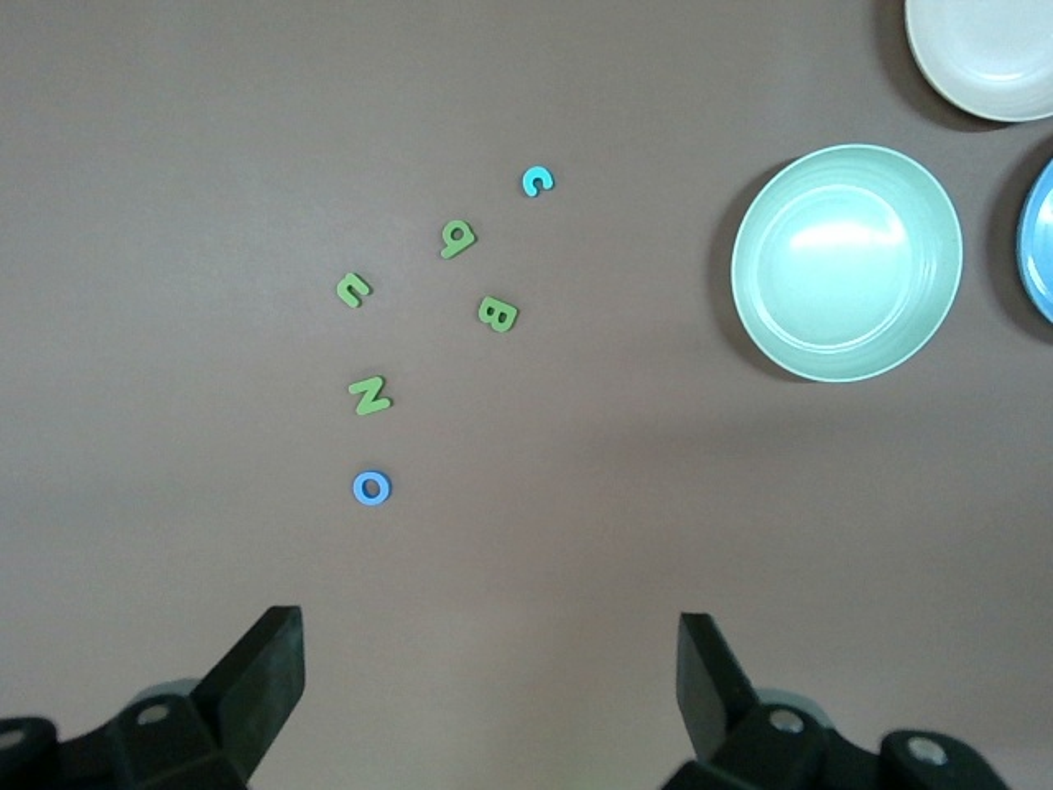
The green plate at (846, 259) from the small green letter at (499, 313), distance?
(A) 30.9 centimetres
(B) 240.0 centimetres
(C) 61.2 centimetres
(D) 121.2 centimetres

A

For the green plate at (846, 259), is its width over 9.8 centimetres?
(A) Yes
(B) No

A

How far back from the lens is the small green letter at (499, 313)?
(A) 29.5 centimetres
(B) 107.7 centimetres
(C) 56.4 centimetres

C

